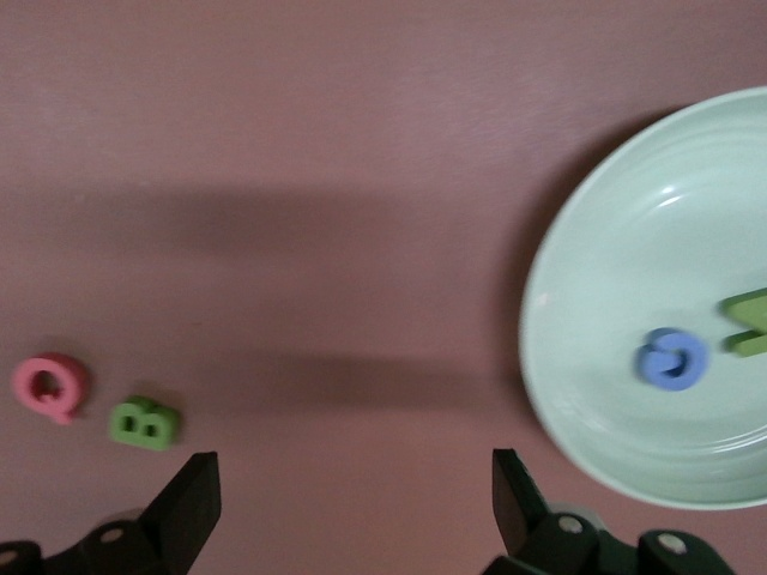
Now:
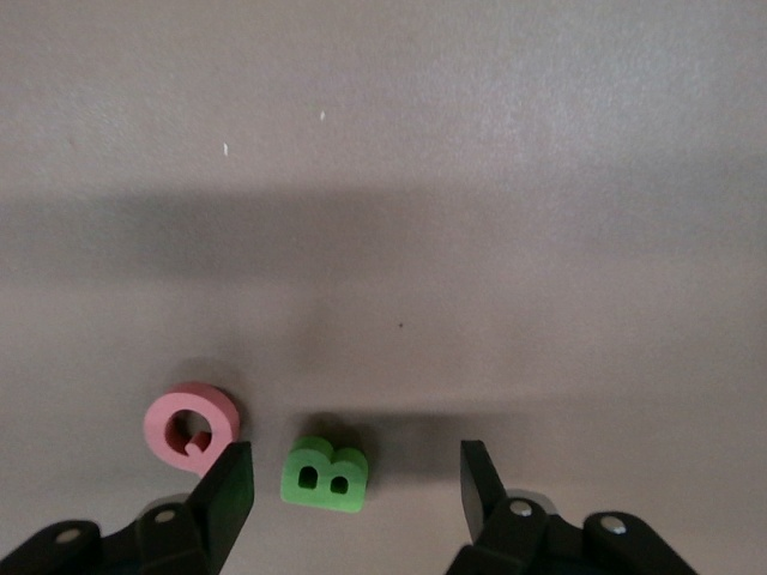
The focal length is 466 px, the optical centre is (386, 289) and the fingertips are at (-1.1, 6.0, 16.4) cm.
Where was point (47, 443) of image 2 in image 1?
out of view
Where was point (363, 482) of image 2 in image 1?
[170, 429]
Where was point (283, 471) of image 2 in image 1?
[112, 419]
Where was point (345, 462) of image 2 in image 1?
[157, 414]
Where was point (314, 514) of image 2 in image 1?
[132, 451]
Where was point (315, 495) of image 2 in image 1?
[134, 437]
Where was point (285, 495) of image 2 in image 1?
[112, 436]
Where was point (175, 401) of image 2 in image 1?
[36, 364]
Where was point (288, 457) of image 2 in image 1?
[116, 408]
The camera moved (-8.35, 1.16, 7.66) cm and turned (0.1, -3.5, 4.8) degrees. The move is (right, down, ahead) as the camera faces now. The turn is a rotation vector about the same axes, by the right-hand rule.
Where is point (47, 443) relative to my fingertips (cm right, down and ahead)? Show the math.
Match in image 1: out of view, so can't triangulate
Depth by eye ~ 17.9 cm
Right of the camera ~ -13.2 cm
Down from the camera ~ 6.0 cm
From the fingertips = (right, down, depth) - fingertips = (-13.2, 6.0, 17.9) - (-1.1, 6.0, 16.4) = (-12.1, 0.0, 1.5) cm
Between the fingers? no
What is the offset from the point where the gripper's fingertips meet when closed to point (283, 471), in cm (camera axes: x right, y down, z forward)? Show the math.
Match in image 1: (112, 419)
Lens distortion: small
With the camera's turn undone = (112, 419) rotated by (-0.1, 3.5, -4.8) degrees = (160, 436)
Shift in x = 160 - 283 = -123 px
Pixels from centre = 160 - 386 = -226 px
Depth = (focal length * move right - pixels from centre * move ahead) / shift = (466 * (-8.35) - (-226) * 7.66) / (-123) = (-3891.1 - (-1731.16)) / (-123) = -2159.94 / (-123) = 17.6 cm
Right of the camera = (x - centre x) * depth / focal length = (283 - 386) * 17.6 / 466 = -3.9 cm
Down from the camera = (y - centre y) * depth / focal length = (471 - 289) * 17.6 / 466 = 6.9 cm
From the fingertips = (right, down, depth) - fingertips = (-3.9, 6.9, 17.6) - (-1.1, 6.0, 16.4) = (-2.8, 0.9, 1.2) cm
Between the fingers? maybe
